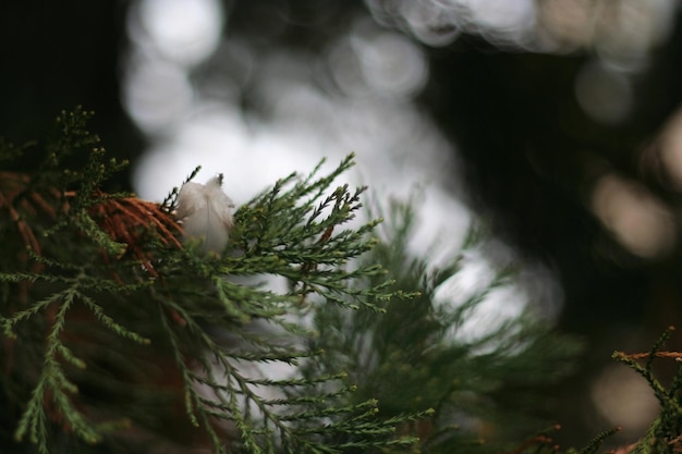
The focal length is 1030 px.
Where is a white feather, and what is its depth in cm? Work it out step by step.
Pixel: (206, 213)
Endpoints: (196, 183), (218, 253)
Size in the image = √((218 - 196)² + (253 - 183)²) = 73 px
Real size ≈ 3.5 cm
Distance from the camera = focal length × real size / size in the image = 1030 × 3.5 / 73 = 49.4 cm
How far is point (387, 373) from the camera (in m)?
0.617
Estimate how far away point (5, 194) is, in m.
0.583
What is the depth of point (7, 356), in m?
0.593
